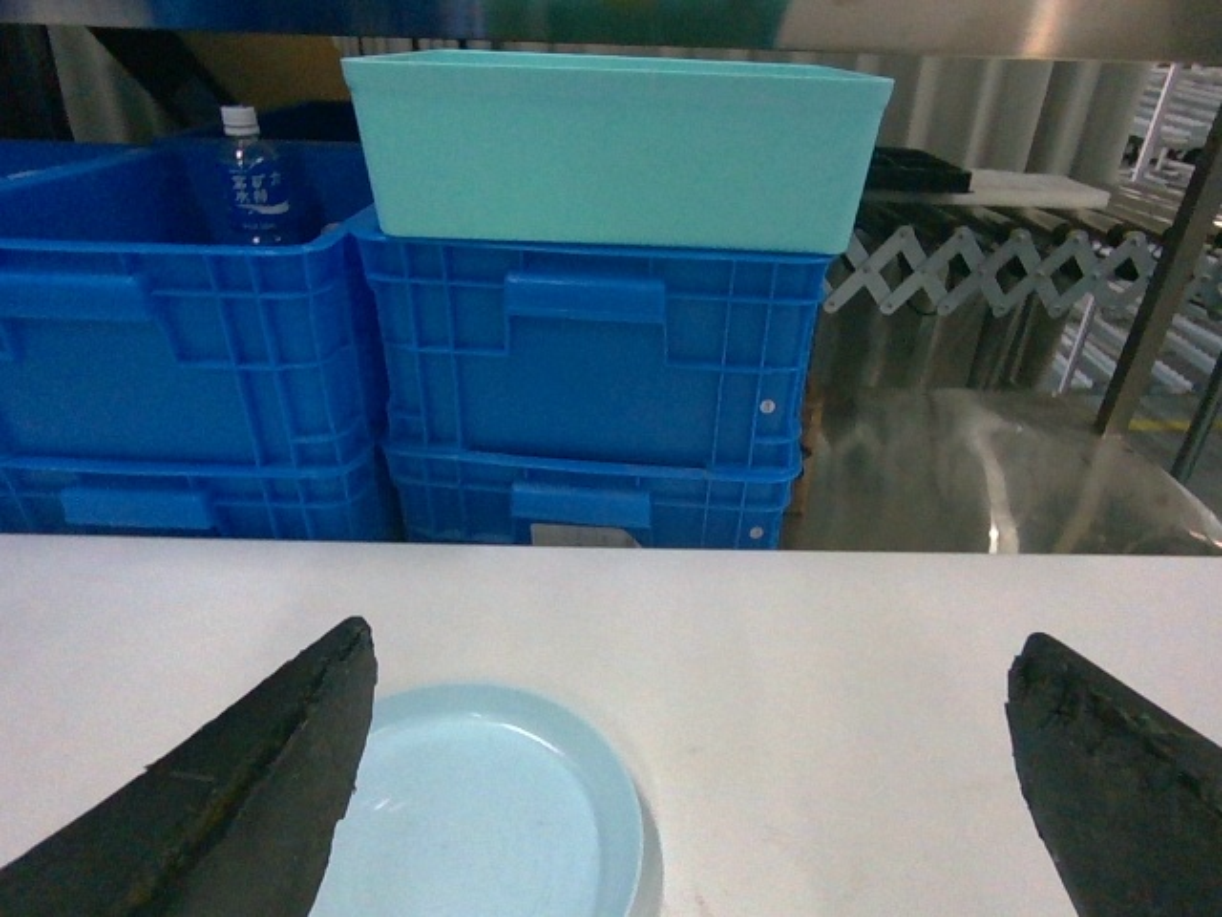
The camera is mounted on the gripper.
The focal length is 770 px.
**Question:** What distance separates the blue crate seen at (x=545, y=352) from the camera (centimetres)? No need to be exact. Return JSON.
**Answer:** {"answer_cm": 52}

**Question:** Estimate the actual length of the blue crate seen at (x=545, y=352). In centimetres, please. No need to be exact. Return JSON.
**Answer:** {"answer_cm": 29}

